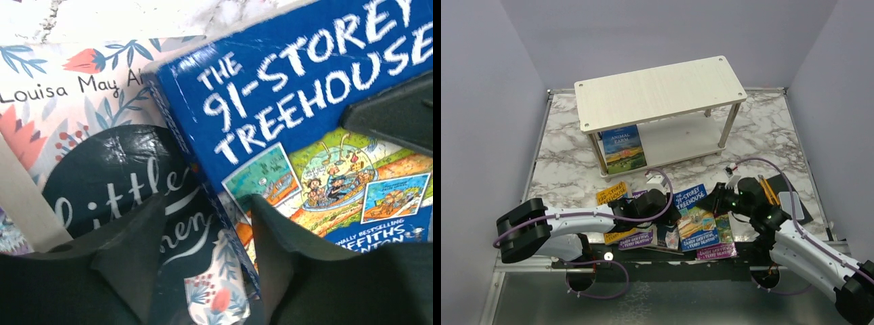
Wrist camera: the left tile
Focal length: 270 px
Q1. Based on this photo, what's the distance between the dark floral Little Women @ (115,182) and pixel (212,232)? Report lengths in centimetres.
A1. roughly 6.9 cm

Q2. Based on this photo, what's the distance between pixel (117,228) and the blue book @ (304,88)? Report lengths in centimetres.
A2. roughly 10.0 cm

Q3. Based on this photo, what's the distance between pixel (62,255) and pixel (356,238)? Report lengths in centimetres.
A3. roughly 18.3 cm

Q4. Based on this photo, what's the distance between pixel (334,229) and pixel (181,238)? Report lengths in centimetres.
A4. roughly 10.1 cm

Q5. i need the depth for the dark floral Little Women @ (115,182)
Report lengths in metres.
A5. roughly 0.134 m

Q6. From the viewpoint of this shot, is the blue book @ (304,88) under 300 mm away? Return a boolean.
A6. true

